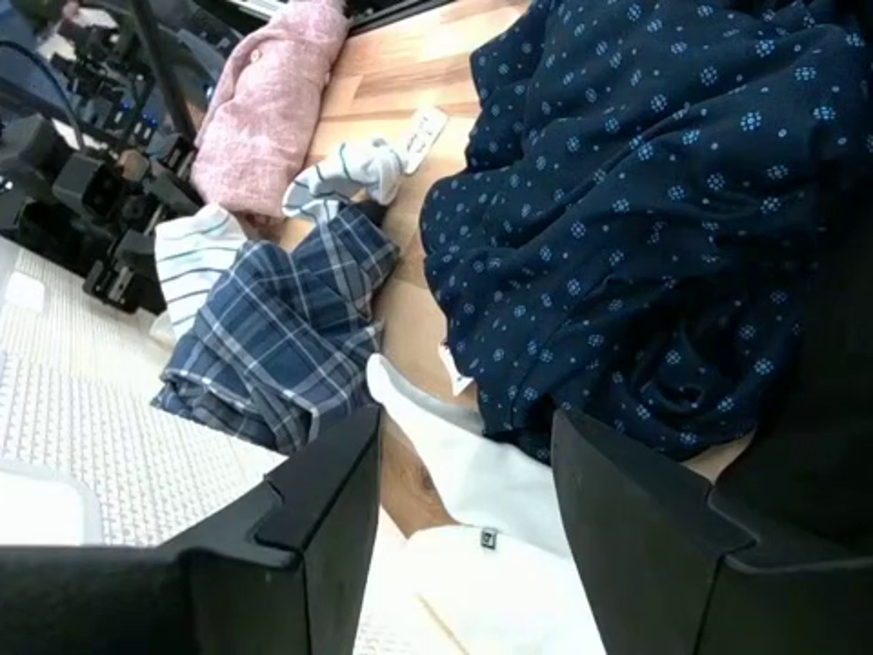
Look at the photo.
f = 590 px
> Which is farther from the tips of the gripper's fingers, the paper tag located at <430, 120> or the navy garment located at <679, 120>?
the paper tag
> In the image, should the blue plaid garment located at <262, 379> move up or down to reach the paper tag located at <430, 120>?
up
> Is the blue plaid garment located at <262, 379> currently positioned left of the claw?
yes
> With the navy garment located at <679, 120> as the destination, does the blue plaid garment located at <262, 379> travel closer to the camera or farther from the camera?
closer
